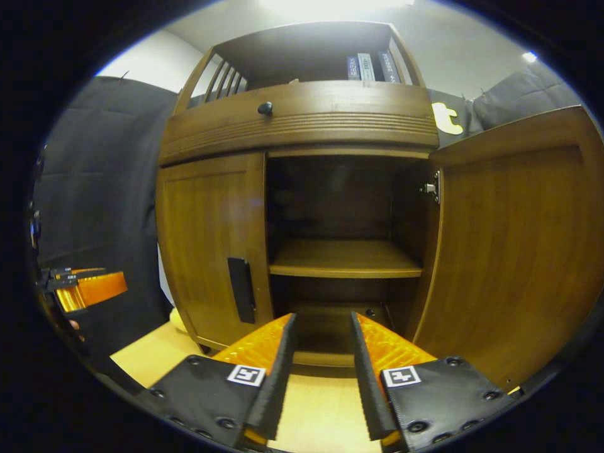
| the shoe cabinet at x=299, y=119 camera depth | 28.0 cm |
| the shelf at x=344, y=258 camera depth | 38.0 cm |
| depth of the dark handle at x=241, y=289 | 30.6 cm |
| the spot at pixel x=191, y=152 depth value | 32.0 cm |
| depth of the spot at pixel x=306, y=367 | 44.8 cm |
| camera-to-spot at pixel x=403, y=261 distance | 34.2 cm |
